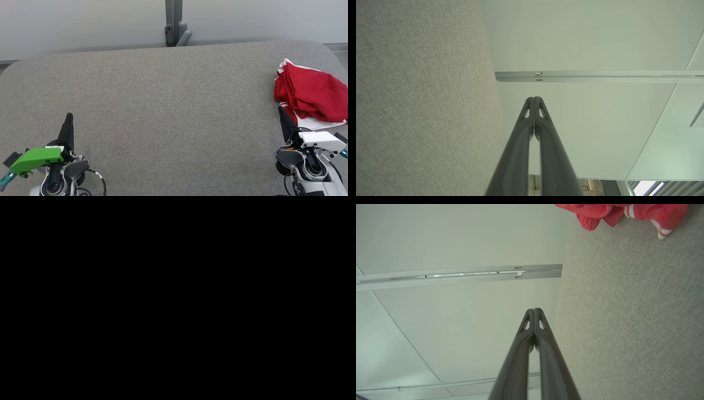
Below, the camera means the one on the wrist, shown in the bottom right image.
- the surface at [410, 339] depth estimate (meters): 0.71
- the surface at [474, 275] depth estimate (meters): 0.58
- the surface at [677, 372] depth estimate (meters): 0.11
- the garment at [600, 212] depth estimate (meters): 0.10
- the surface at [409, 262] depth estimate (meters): 0.51
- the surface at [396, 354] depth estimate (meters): 0.74
